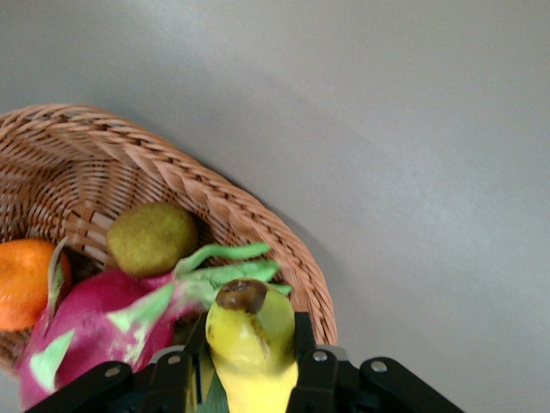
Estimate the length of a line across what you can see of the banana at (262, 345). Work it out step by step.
Real size ~ 3.3 cm
Edges: (210, 349), (293, 343)
Size in pixels = sqrt((293 - 210)**2 + (349 - 343)**2) = 83 px
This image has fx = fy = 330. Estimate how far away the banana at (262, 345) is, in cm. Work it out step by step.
Depth = focal length * real size / size in pixels = 330 * 3.3 / 83 = 13.1 cm
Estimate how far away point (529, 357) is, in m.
0.308
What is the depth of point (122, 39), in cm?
28.8
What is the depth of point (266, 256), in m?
0.268
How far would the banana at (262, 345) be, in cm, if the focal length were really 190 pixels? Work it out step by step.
Depth = focal length * real size / size in pixels = 190 * 3.3 / 83 = 7.6 cm
